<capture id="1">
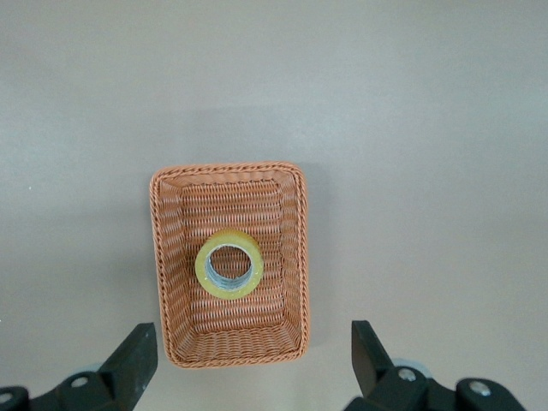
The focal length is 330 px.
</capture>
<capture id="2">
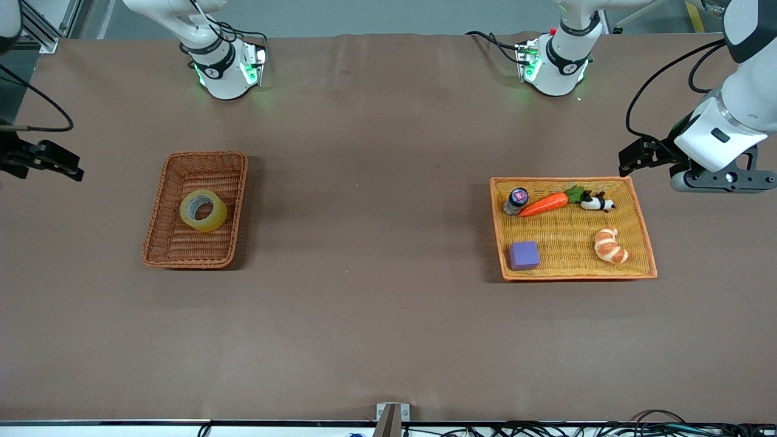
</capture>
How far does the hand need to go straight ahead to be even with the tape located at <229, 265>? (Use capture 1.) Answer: roughly 41.8 cm
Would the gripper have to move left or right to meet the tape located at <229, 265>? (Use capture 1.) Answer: left
